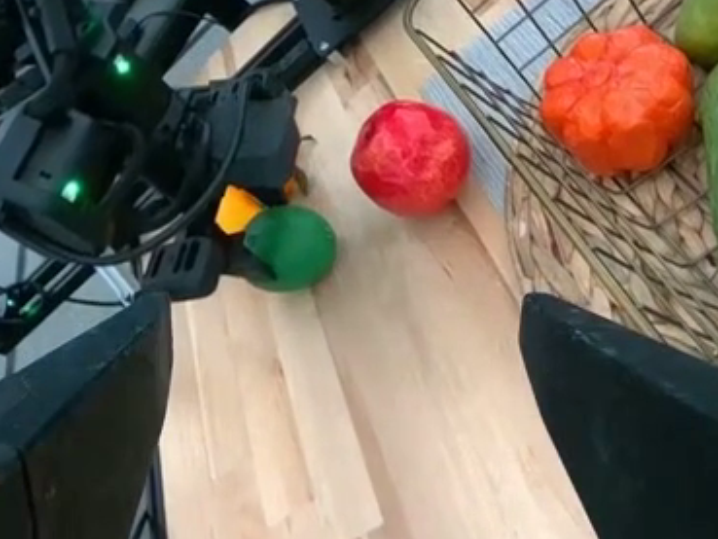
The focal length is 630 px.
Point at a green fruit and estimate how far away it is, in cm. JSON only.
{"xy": [290, 236], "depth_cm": 46.7}
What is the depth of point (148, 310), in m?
0.097
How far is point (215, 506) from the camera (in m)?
0.484
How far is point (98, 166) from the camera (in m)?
0.336
